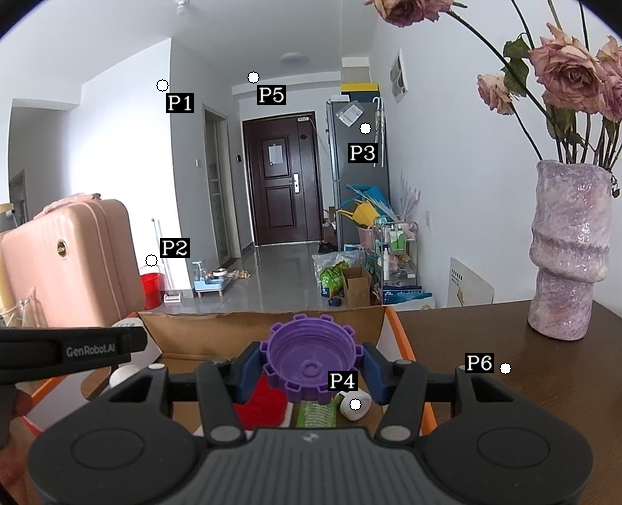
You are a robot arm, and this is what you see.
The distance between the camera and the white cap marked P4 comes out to 0.23 m.
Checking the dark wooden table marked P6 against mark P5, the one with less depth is the dark wooden table marked P6.
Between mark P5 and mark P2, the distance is 2.98 m.
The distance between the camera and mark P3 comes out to 2.50 m.
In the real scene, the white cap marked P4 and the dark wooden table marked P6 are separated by 0.19 m, point to point.
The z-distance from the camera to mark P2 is 2.60 m.
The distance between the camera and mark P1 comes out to 2.01 m.
